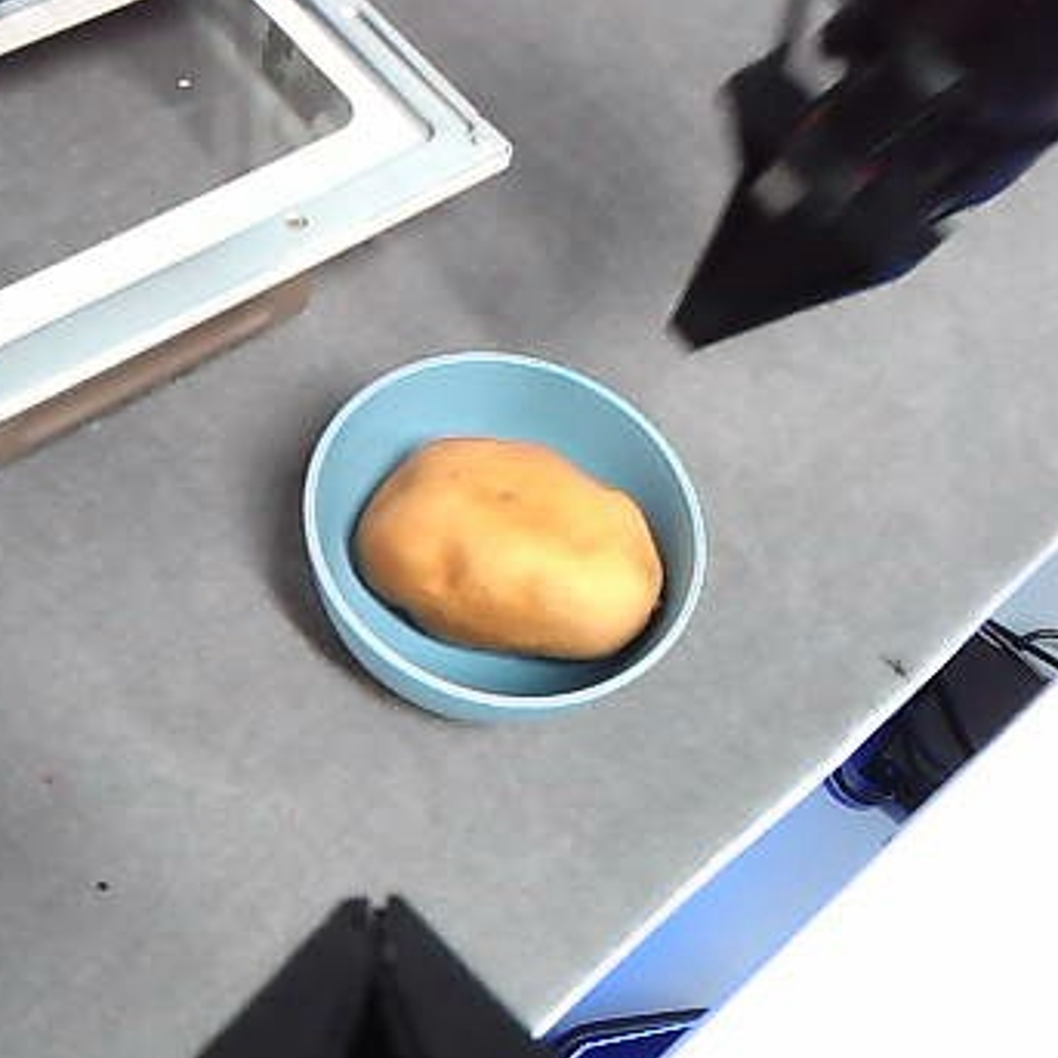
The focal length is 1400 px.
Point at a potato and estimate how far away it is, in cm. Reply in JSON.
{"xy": [488, 538], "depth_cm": 40.8}
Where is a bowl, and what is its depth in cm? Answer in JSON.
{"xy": [476, 396], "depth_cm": 44.6}
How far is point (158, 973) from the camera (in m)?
0.398
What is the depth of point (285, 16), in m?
0.504
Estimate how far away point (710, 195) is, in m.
0.551
